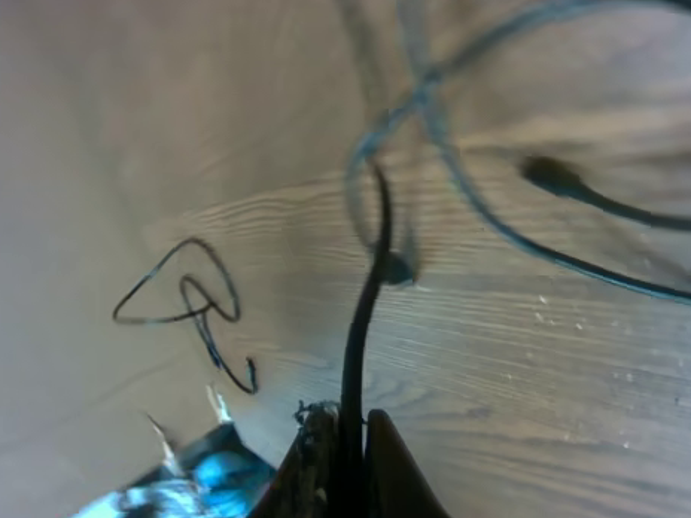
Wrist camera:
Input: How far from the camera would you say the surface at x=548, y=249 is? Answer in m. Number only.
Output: 0.216
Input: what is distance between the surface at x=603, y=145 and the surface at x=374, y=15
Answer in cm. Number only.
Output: 12.8
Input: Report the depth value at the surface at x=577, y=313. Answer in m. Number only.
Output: 0.218
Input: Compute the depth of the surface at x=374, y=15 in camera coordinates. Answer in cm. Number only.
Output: 23.7
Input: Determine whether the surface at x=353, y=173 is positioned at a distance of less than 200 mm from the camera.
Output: No.
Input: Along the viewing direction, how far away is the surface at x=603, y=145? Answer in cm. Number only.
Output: 17.8
